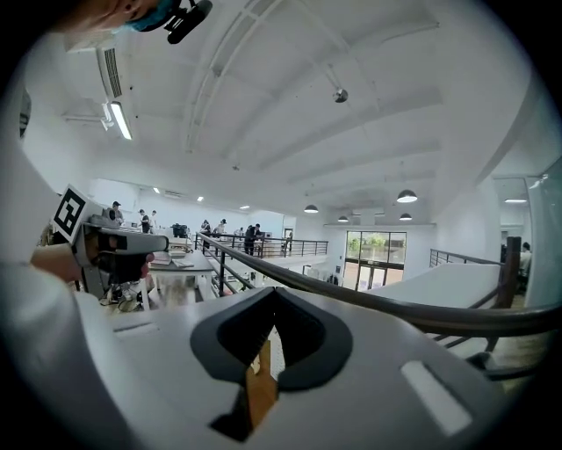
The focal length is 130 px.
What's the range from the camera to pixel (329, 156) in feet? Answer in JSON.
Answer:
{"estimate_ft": 11.9}
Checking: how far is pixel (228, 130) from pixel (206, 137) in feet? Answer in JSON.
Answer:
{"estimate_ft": 2.4}
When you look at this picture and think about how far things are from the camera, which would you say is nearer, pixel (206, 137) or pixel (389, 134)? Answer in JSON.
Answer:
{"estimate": "pixel (389, 134)"}
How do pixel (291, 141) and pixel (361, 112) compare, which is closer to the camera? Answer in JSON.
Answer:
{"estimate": "pixel (361, 112)"}
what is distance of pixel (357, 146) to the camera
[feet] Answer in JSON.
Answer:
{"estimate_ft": 9.7}
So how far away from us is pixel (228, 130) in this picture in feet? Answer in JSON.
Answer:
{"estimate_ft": 9.4}
